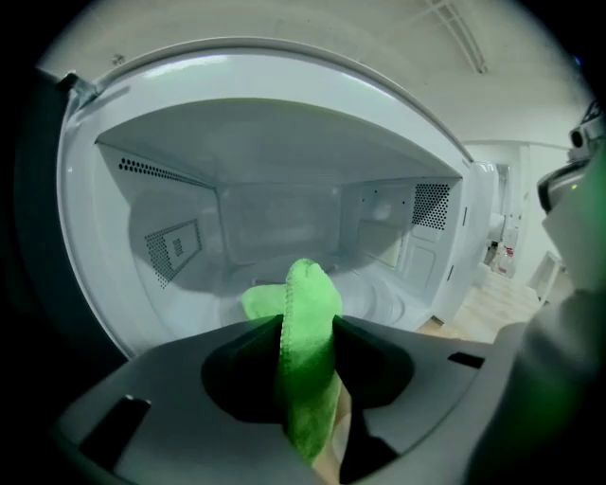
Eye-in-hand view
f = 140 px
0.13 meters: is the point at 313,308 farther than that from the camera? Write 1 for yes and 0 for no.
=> 0
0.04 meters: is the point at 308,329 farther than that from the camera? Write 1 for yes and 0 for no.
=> 1
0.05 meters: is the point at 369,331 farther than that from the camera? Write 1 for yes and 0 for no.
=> 1
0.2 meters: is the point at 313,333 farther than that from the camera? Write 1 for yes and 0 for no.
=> 0
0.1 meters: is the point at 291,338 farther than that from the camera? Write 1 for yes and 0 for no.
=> 0
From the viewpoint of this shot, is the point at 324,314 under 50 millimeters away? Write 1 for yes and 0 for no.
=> 0
